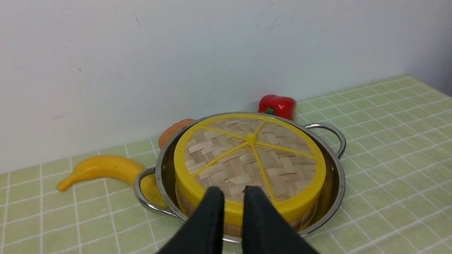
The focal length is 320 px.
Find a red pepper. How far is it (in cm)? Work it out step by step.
Location: (277, 106)
Endpoints: (260, 101), (294, 110)
Size in the image = sqrt((294 - 260)^2 + (110 - 101)^2) = 35 px
Actual size: about 7.1 cm
Depth = focal length * actual size / size in the image = 320 * 7.1 / 35 = 64.9 cm
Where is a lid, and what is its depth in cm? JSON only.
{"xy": [250, 159], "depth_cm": 42.6}
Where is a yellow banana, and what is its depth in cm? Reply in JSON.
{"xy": [102, 169], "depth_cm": 51.0}
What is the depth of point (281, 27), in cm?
60.4
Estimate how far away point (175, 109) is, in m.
0.609
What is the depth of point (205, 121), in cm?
51.0
